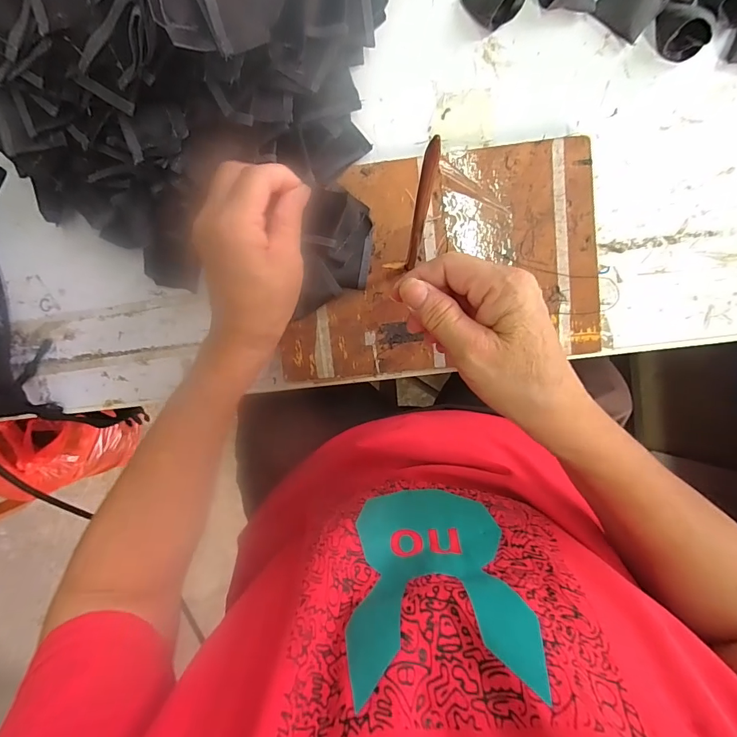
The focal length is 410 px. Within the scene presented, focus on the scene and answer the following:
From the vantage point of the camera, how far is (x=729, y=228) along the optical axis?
1.120ft

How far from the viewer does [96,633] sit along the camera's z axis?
0.753 ft

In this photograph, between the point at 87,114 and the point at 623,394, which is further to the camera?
the point at 623,394

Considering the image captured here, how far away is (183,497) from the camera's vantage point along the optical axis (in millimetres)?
272

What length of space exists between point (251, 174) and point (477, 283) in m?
0.14

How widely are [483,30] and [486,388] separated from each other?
1.036 ft

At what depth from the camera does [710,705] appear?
172 mm

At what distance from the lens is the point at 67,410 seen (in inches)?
15.13

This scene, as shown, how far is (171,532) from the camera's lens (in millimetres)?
272

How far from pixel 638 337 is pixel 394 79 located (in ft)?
0.99

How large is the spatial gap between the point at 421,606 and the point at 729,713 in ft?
0.40

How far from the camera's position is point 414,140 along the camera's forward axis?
0.34 m

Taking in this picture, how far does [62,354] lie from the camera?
1.255 feet

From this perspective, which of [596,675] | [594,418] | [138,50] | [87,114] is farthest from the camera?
[87,114]

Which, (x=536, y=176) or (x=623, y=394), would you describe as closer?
(x=536, y=176)

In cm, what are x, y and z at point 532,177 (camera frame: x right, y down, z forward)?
(13.4, -15.7, 33.4)

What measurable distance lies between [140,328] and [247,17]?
10.39 inches

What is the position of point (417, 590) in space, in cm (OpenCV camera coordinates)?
(2.4, 10.8, 20.9)

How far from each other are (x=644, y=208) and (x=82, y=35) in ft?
1.40

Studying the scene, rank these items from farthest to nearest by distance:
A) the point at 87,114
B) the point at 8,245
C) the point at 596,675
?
1. the point at 8,245
2. the point at 87,114
3. the point at 596,675

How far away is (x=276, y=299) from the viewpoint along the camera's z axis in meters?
0.24

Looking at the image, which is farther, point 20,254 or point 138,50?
point 20,254

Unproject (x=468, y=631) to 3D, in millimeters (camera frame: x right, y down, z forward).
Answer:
(44, 117, 190)
